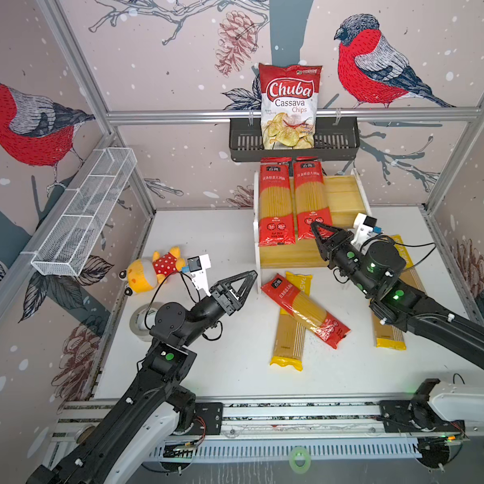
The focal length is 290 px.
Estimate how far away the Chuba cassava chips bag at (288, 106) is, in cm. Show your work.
Edge pixels: (260, 106), (317, 106)
Real span ≈ 17.0 cm
Apparent span = 317 - 260 = 57 px
Depth = focal length × real span / apparent span = 290 × 17.0 / 57 = 86.5 cm
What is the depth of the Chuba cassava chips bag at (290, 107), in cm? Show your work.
Edge pixels: (290, 64), (290, 150)
Real span ≈ 24.1 cm
Apparent span = 150 - 64 = 86 px
Depth = focal length × real span / apparent span = 290 × 24.1 / 86 = 81.3 cm
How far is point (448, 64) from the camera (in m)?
0.852
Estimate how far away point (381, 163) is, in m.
1.126
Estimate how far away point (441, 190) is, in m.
1.199
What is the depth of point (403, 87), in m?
0.917
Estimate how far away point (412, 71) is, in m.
0.880
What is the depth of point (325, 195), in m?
0.812
